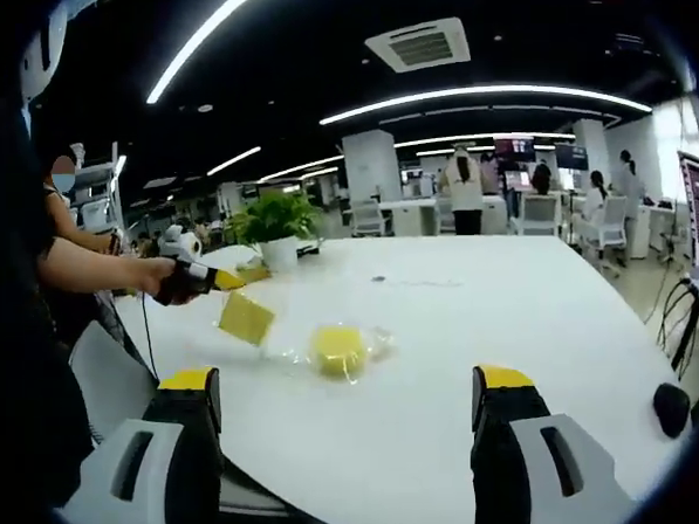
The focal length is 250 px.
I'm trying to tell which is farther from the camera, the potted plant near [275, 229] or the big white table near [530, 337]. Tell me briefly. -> The potted plant is deeper.
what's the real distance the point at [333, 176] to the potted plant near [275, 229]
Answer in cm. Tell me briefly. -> I'd say 508.5 cm.
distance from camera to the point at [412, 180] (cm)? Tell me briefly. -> 553.1 cm from the camera.
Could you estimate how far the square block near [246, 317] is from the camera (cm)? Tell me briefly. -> 36.4 cm, roughly.
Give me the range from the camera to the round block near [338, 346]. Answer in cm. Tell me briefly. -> 35.9 cm or so.
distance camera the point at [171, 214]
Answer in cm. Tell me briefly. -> About 466.6 cm.
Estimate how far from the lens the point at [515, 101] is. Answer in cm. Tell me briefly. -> I'd estimate 342.9 cm.
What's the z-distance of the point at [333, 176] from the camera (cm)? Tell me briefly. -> 560.9 cm from the camera.
